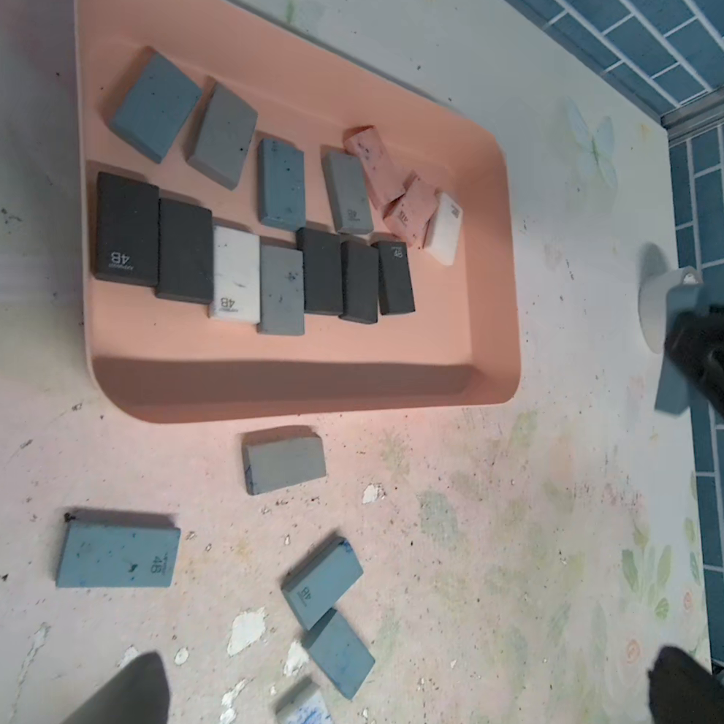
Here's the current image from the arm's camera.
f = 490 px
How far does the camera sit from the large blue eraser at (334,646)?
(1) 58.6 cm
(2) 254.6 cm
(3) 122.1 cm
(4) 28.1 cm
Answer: 4
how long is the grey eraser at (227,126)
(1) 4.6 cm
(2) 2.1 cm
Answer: 1
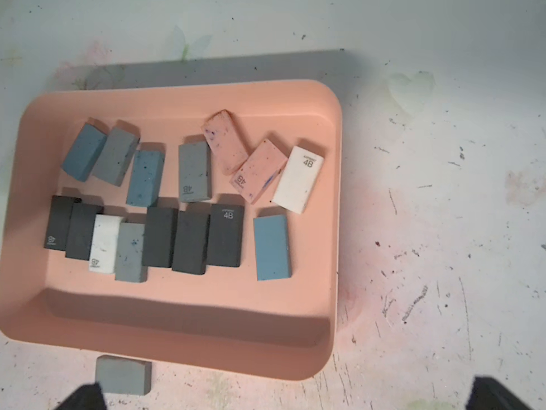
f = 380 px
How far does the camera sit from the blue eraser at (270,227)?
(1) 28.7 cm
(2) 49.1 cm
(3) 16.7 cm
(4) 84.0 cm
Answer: 1
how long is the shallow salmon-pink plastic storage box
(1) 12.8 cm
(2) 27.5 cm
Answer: 2
